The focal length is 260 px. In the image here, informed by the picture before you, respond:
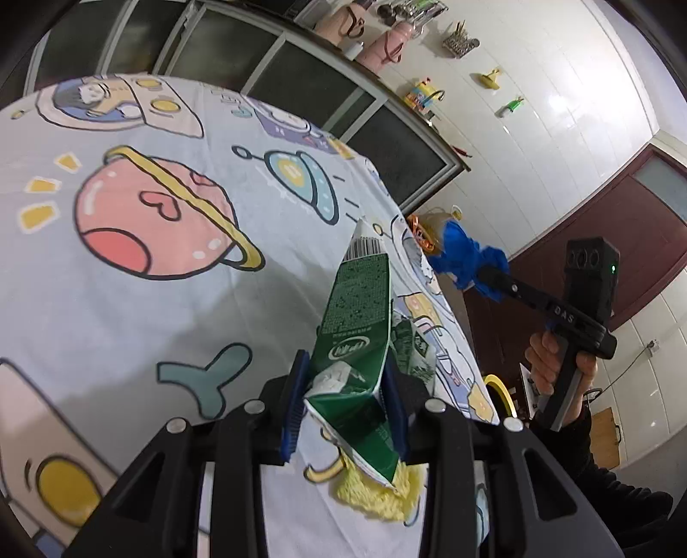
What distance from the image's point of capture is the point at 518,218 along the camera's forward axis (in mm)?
1737

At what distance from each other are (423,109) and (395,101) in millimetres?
512

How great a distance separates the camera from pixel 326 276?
274 millimetres

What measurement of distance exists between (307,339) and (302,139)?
38.5 cm

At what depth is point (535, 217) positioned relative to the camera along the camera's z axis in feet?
5.543

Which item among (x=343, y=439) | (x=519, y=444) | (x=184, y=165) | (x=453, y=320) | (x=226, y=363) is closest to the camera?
(x=519, y=444)

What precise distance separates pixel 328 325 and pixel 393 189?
1.294 meters

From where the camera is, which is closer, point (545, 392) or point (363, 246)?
point (363, 246)

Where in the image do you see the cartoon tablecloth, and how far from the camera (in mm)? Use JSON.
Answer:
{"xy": [129, 301], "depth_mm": 127}

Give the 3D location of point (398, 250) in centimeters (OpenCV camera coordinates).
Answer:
(9.1, -7.0, 43.2)

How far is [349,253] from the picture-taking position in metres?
0.177

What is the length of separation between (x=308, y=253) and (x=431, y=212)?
1.813 meters

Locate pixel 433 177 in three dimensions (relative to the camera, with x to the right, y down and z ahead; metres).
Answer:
(0.445, -0.572, 1.175)

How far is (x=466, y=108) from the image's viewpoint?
1.272 meters

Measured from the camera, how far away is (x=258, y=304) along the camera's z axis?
19.9 centimetres

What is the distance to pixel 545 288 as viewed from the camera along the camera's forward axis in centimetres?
154.3

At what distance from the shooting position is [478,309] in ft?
6.751

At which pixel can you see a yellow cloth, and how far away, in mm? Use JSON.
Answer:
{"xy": [378, 494], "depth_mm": 158}

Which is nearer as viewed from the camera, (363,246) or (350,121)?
(363,246)
